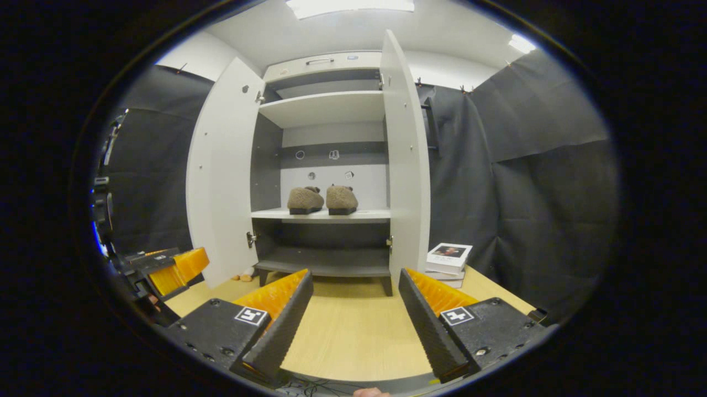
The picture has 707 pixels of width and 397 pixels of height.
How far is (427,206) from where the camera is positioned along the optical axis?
23.6 cm

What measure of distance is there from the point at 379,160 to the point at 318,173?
27.2 cm

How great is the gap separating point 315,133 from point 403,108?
563 mm

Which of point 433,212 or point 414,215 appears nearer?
point 414,215

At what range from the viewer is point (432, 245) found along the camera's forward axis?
1.065 metres

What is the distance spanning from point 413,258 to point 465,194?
3.166 feet

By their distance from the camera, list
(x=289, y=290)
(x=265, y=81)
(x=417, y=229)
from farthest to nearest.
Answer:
1. (x=265, y=81)
2. (x=417, y=229)
3. (x=289, y=290)

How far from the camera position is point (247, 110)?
1.448ft

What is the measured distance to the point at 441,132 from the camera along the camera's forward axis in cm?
97.2

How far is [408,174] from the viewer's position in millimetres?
296

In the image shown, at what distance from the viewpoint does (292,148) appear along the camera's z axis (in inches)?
30.04

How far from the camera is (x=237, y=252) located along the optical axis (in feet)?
1.416

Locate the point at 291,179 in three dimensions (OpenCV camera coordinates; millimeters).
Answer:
(-290, -122, 776)

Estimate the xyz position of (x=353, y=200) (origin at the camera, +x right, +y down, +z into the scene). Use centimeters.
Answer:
(-0.4, -0.7, 46.9)

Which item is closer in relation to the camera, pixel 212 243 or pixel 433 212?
pixel 212 243

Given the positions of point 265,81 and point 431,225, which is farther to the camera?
point 431,225

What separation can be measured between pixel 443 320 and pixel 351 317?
448 millimetres

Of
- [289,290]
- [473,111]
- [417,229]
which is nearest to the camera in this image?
[289,290]

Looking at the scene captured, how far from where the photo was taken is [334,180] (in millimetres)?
759

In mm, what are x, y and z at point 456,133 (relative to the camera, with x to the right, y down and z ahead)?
(676, -522, 956)

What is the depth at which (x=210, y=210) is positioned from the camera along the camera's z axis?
0.342 metres

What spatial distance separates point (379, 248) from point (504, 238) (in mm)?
933

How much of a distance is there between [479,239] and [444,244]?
0.505m
